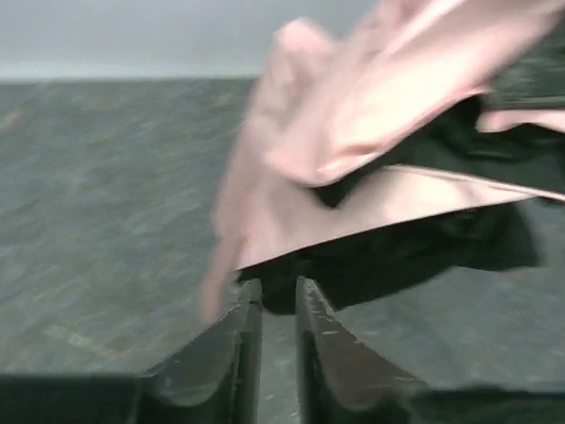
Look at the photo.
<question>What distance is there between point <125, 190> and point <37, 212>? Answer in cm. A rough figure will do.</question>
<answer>about 9 cm</answer>
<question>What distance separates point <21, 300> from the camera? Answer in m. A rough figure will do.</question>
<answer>about 0.43 m</answer>
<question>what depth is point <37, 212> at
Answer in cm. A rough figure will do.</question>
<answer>about 50 cm</answer>
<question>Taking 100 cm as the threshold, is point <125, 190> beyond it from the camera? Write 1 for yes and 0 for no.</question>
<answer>0</answer>
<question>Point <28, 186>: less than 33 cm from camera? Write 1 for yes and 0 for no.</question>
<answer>0</answer>
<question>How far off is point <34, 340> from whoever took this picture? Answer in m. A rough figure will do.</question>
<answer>about 0.41 m</answer>
